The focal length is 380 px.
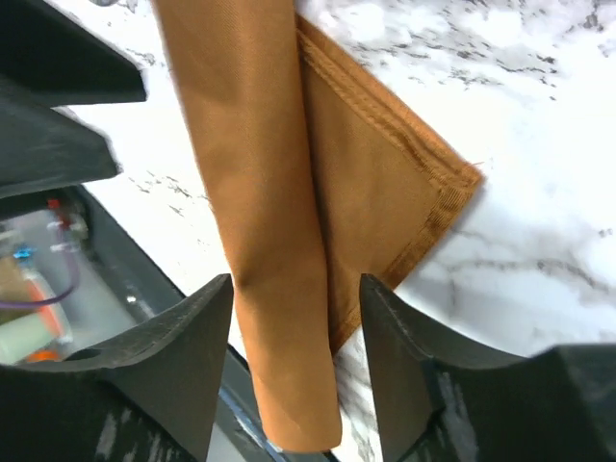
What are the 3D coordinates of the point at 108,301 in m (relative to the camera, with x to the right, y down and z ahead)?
(-0.252, 0.086, 0.467)

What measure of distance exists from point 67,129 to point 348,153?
0.09 metres

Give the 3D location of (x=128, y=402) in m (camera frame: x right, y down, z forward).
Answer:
(-0.031, 0.029, 0.065)

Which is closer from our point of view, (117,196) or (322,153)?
(322,153)

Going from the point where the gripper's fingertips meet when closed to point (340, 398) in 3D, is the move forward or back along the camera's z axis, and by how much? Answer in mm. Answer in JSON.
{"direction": "forward", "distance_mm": 68}

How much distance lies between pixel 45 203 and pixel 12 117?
41.2cm

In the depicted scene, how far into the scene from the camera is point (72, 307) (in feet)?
2.10

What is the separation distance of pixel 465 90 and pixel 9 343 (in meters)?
0.89

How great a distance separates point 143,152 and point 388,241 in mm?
196

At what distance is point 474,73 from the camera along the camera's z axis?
0.11 meters

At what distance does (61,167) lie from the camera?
99 millimetres

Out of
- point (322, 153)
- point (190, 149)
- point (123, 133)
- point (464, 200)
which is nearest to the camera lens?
point (464, 200)

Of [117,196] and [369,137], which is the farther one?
[117,196]

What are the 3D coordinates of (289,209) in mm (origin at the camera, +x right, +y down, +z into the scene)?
(-9, -9, 151)

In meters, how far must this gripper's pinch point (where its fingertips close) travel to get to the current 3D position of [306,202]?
0.03

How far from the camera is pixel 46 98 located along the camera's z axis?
130mm

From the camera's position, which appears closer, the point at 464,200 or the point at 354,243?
the point at 464,200

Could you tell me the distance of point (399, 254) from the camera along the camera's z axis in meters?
0.15

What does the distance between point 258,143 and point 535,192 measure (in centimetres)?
9.2

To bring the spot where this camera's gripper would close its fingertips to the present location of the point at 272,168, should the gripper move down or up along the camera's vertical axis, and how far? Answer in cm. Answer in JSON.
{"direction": "up", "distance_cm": 4.4}

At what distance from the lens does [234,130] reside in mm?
138

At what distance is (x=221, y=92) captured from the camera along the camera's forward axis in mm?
134

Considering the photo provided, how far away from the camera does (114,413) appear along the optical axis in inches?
2.37

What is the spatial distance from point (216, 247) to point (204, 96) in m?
0.13

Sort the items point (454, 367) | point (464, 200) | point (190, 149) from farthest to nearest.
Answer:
point (190, 149)
point (464, 200)
point (454, 367)

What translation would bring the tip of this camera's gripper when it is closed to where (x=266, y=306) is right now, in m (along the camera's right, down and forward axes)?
(-0.013, 0.012, 0.016)

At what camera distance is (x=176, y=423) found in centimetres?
8.7
